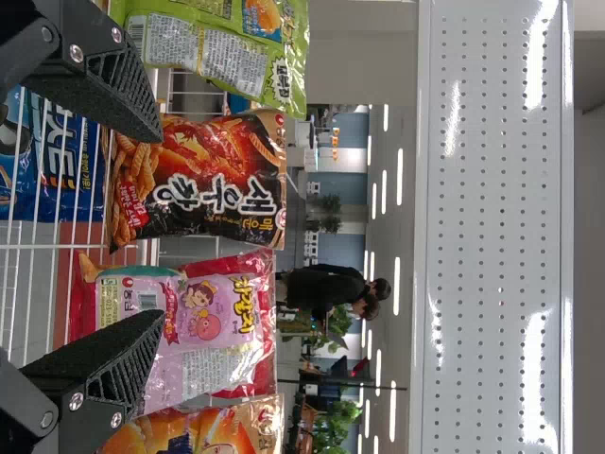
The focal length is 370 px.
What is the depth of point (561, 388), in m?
0.440
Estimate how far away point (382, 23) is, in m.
1.502
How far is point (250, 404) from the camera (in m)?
0.423
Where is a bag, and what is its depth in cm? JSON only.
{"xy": [213, 180], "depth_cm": 40.3}
